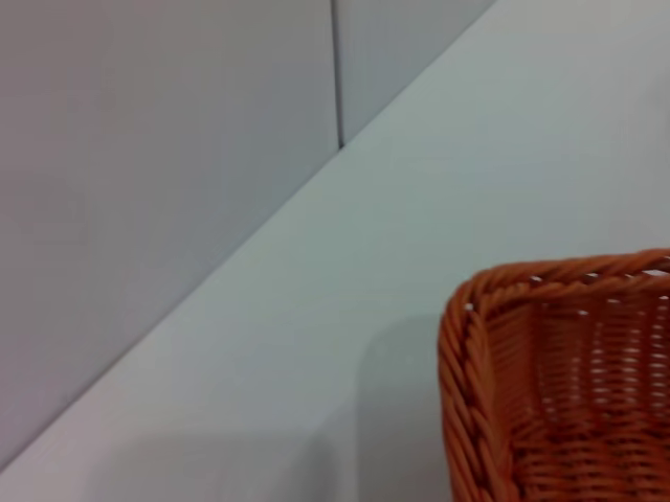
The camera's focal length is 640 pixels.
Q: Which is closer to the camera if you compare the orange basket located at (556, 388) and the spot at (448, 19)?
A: The orange basket located at (556, 388).
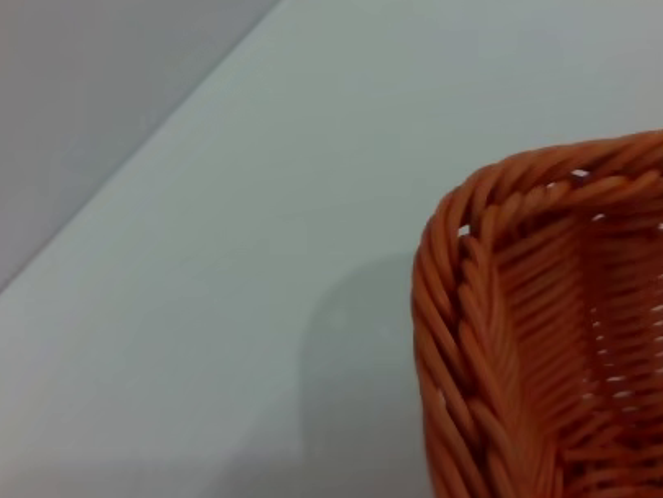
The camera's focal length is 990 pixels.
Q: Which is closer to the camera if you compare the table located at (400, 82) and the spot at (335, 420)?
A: The spot at (335, 420).
